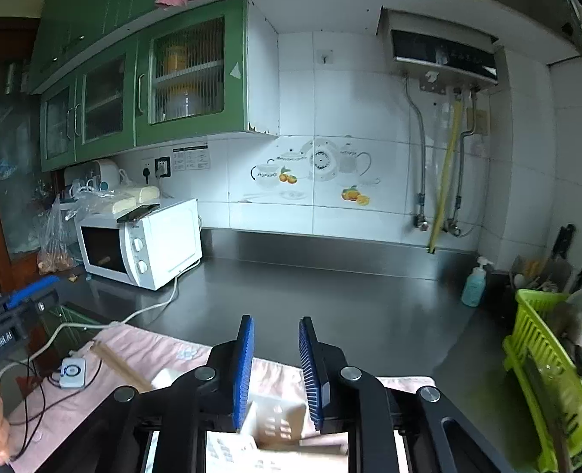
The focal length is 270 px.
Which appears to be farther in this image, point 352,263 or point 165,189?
point 165,189

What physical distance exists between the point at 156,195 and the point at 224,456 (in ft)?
3.247

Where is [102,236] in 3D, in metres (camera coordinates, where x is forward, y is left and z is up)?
(0.764, 0.659, 0.014)

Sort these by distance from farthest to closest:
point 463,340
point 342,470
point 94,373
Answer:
point 463,340 → point 94,373 → point 342,470

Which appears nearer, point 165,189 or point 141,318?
point 141,318

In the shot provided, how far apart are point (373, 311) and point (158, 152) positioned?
103.9 cm

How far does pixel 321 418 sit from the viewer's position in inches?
2.44

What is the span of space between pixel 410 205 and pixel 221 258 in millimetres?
762

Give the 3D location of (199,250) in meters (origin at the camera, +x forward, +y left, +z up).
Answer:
(1.003, 0.360, -0.052)

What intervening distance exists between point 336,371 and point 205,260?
1.024 metres

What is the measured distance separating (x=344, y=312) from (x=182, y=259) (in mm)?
587

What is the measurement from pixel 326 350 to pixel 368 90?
914mm

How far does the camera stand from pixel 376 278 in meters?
0.912

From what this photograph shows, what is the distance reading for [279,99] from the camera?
855 millimetres

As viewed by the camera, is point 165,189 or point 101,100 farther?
point 165,189

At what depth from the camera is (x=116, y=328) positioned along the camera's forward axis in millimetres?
552

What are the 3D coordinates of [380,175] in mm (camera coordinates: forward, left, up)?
(866, -309, 213)

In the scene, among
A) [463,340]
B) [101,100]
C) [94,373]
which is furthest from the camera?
[101,100]

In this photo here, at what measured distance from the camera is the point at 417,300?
76.6 centimetres

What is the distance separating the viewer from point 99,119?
69.8 centimetres

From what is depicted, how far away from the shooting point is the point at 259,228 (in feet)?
3.350

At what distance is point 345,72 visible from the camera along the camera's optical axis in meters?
0.779

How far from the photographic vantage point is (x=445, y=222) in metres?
0.840
